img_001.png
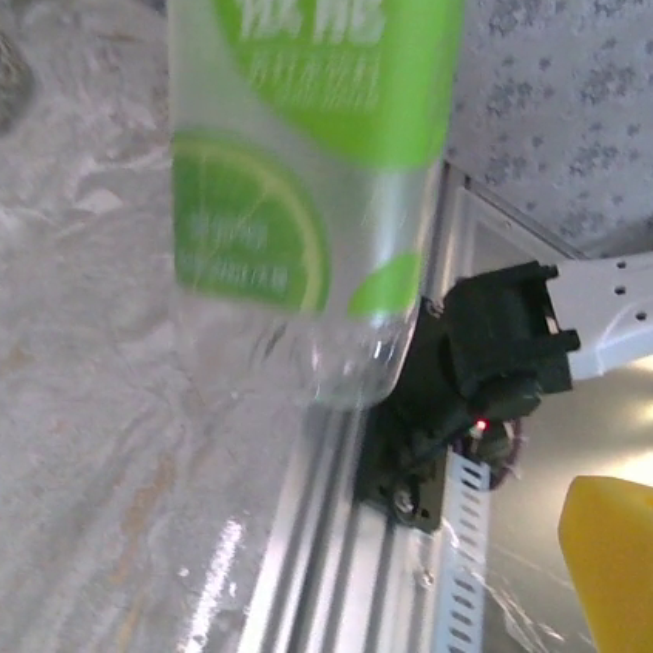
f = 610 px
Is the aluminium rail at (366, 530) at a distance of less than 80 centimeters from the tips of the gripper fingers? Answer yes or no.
yes
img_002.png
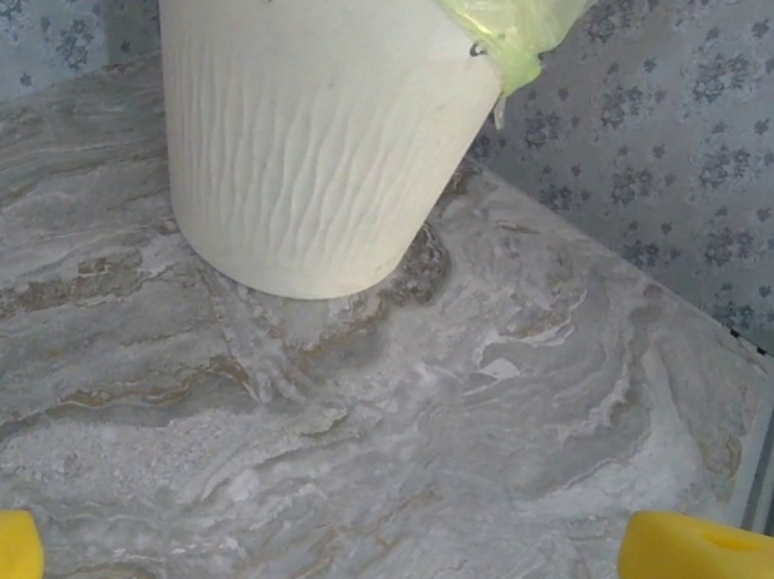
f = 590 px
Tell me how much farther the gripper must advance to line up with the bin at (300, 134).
The remaining forward travel before the fingers are even with the bin at (300, 134) is 28.3 centimeters.
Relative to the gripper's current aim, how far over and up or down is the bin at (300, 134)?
Aligning the claw with the bin at (300, 134) in the gripper's frame takes 1.6 centimeters left and 2.6 centimeters up.
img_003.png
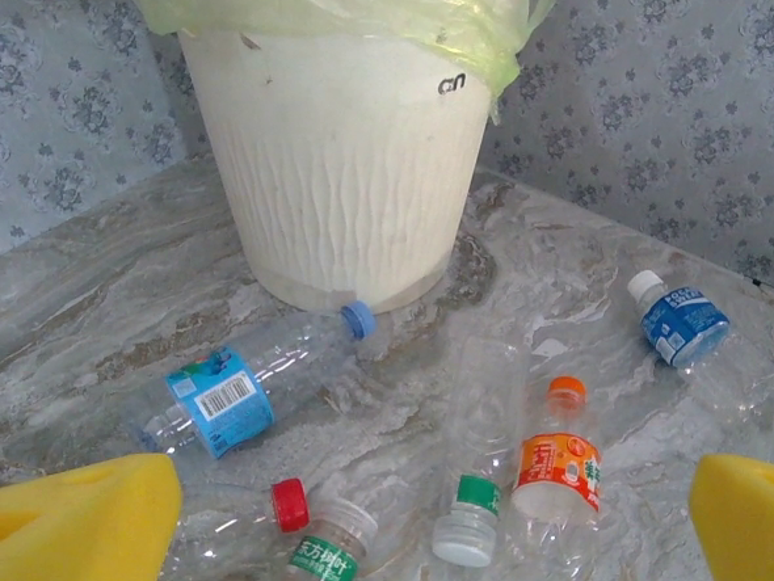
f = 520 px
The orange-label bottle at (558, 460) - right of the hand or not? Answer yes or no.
yes
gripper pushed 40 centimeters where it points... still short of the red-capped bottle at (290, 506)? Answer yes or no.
no
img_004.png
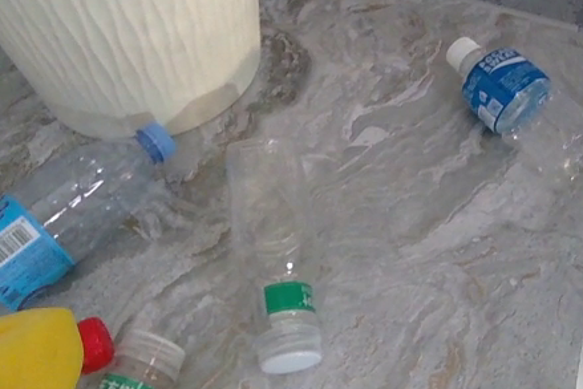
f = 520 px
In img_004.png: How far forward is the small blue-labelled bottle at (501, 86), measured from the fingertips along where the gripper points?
The small blue-labelled bottle at (501, 86) lies ahead of the gripper tips, along the gripper axis, by 34.1 centimeters.
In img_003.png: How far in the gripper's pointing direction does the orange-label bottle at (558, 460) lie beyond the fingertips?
The forward distance from the fingertips along the gripper's axis to the orange-label bottle at (558, 460) is 19.8 centimeters.
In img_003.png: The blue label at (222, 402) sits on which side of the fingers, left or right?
With respect to the fingers, the blue label at (222, 402) is located on the left.
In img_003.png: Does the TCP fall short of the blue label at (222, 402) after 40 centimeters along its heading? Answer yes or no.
no
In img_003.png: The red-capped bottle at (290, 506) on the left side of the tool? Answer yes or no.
yes
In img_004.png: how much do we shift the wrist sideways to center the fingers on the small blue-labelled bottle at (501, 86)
The horizontal offset in the image from the tool tip to the small blue-labelled bottle at (501, 86) is 13.6 centimeters right.
